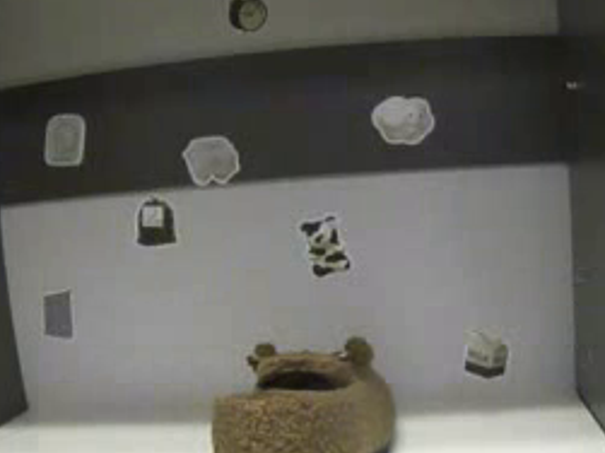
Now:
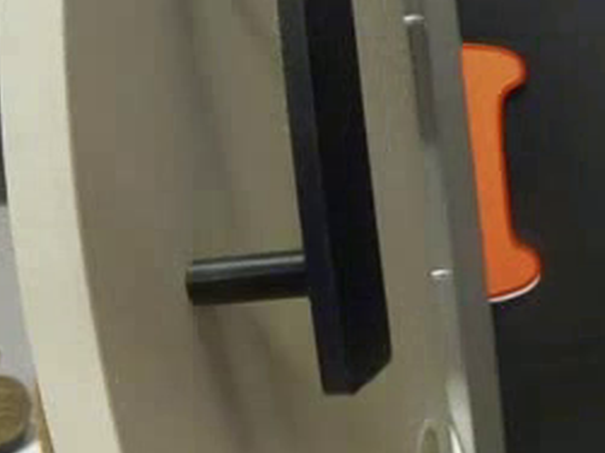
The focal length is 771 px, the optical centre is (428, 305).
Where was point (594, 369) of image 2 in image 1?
out of view
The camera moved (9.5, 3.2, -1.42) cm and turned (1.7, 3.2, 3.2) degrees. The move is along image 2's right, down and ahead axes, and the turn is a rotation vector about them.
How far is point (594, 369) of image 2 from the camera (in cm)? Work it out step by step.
Same point in image 1: out of view, so can't triangulate
Estimated depth: about 91.6 cm
